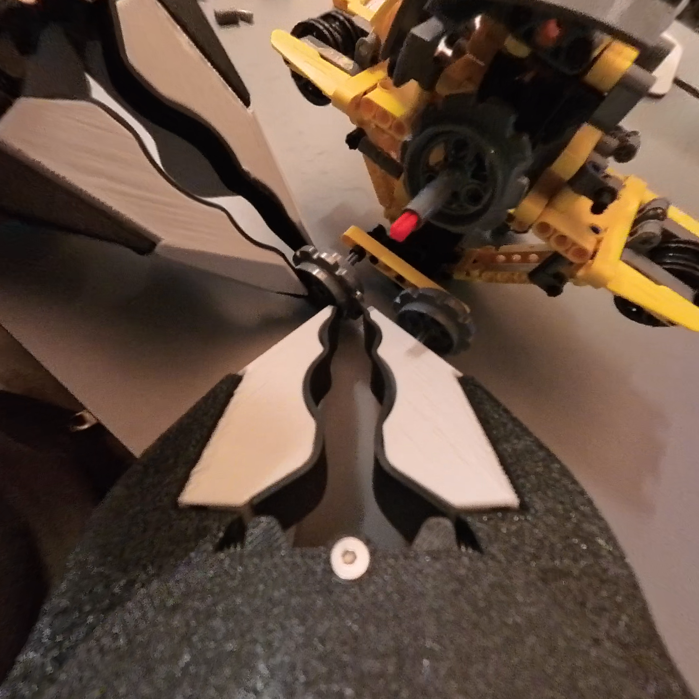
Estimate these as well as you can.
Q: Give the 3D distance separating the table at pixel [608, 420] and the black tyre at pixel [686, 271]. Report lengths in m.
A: The distance from the table at pixel [608, 420] to the black tyre at pixel [686, 271] is 0.088 metres.
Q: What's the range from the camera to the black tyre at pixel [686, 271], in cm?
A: The distance between the lens and the black tyre at pixel [686, 271] is 12.2 centimetres.
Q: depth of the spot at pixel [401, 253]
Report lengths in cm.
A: Looking through the camera, the spot at pixel [401, 253] is about 16.5 centimetres away.
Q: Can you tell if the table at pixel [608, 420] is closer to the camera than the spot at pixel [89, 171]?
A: no
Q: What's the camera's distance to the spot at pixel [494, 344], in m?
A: The depth of the spot at pixel [494, 344] is 0.183 metres.
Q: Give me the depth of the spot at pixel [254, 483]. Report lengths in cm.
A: The camera is separated from the spot at pixel [254, 483] by 6.8 centimetres.
